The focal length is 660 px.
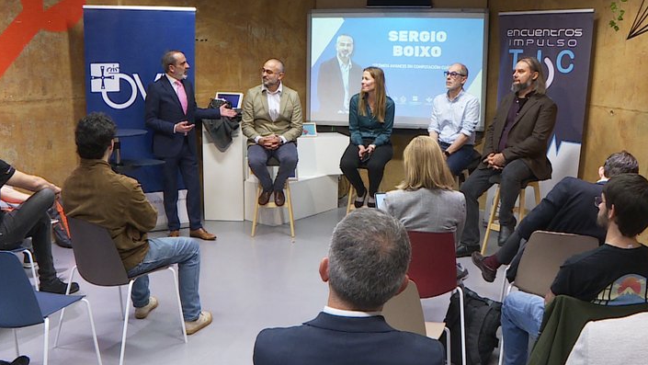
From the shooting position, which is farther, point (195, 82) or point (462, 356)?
point (195, 82)

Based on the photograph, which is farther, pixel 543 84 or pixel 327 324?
pixel 543 84

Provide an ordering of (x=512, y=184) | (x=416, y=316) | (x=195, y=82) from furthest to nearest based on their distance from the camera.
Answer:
(x=195, y=82) → (x=512, y=184) → (x=416, y=316)

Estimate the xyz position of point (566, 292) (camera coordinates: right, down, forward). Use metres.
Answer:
(0.85, 0.39, 2.31)

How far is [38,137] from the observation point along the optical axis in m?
5.55

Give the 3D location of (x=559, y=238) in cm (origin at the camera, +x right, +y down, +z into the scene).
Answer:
(112, 27, 312)

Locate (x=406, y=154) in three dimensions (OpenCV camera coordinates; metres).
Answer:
(0.46, -0.15, 3.64)

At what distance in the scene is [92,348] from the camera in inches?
143

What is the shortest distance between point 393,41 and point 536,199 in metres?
2.31

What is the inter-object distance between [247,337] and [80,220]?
1148mm

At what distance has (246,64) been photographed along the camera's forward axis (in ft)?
22.8

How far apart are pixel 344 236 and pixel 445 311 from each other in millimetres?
2836

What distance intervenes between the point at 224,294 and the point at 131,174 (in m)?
1.81

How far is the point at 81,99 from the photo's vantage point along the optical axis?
5.94 m

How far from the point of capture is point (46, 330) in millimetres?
2870

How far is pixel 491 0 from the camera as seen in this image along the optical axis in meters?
6.64

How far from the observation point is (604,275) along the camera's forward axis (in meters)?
2.24

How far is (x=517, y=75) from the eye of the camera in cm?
518

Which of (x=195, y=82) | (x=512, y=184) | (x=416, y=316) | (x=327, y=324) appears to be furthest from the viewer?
(x=195, y=82)

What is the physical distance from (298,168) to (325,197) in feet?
1.45

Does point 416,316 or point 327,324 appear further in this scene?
point 416,316

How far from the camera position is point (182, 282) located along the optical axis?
383 centimetres

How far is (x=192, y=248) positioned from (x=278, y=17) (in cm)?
398
